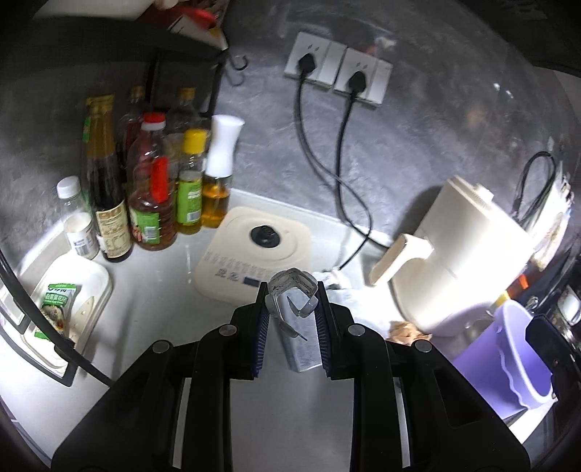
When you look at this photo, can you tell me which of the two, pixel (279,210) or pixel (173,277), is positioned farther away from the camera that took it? pixel (279,210)
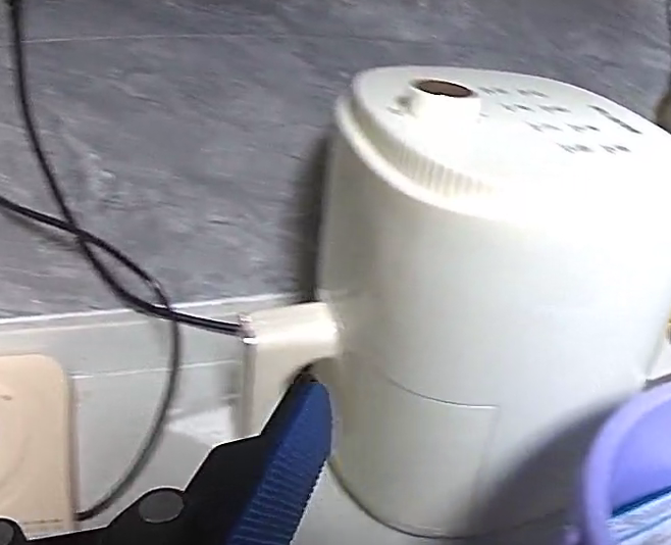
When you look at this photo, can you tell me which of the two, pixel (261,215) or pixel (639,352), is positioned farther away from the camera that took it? pixel (261,215)
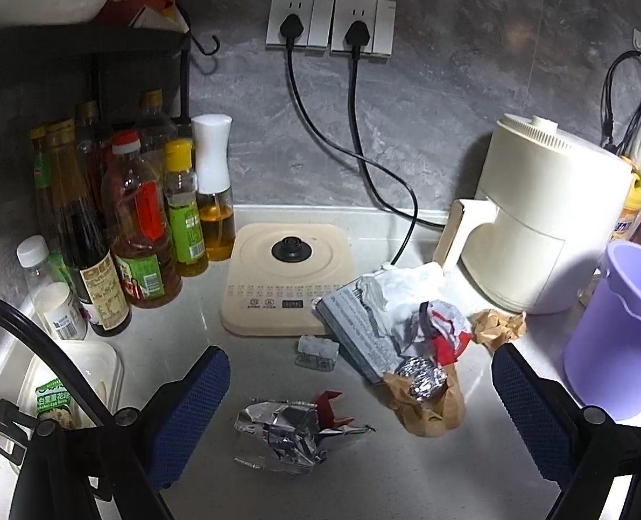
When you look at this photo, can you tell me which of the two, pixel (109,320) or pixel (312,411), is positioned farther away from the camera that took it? pixel (109,320)
